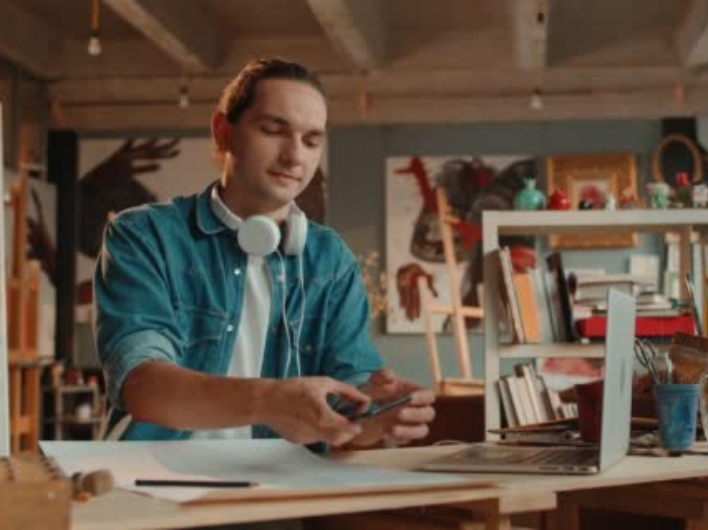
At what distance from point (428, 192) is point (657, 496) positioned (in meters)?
6.77

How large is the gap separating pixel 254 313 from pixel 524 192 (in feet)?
8.08

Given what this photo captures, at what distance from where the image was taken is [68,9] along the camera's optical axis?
25.5 feet

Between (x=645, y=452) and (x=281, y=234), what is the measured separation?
26.0 inches

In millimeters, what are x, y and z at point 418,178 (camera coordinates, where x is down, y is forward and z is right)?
(-634, 8617, 471)

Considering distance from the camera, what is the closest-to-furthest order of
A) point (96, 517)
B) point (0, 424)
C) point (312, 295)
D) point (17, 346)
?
point (96, 517)
point (312, 295)
point (0, 424)
point (17, 346)

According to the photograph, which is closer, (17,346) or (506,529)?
(506,529)

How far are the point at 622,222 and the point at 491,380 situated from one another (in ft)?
2.27

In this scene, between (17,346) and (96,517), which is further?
(17,346)

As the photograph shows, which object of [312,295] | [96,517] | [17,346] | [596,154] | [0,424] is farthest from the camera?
[596,154]

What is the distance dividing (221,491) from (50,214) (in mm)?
7851

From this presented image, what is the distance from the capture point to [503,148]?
861 cm

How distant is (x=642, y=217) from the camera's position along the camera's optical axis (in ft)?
13.1

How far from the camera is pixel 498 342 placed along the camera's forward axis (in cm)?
395

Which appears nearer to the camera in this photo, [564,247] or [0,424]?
[0,424]

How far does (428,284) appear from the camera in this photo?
8.51 metres

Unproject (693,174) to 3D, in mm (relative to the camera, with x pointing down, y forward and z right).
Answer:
(-625, 8146, 2352)

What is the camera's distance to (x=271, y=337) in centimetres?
192

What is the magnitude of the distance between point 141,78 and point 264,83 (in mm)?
6682

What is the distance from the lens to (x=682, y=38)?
7.75 m

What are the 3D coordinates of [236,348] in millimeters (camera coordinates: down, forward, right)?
(133, 1884, -187)

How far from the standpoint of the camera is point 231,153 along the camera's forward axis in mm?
1917

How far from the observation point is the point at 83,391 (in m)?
8.39
